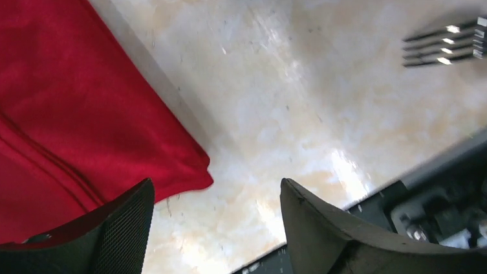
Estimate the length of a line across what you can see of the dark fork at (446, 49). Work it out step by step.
Physical size: about 2.3 cm
Edge pixels: (442, 28), (449, 64)
Size in pixels = sqrt((449 - 442)^2 + (64 - 28)^2) = 37 px
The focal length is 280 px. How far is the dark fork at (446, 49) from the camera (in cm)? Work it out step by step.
Depth = focal length * physical size / size in pixels = 280 * 2.3 / 37 = 17.4 cm
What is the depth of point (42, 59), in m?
0.152
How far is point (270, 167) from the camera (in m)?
0.203
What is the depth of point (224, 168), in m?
0.199
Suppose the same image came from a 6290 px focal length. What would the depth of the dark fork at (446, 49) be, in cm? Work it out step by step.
Depth = focal length * physical size / size in pixels = 6290 * 2.3 / 37 = 391.0 cm
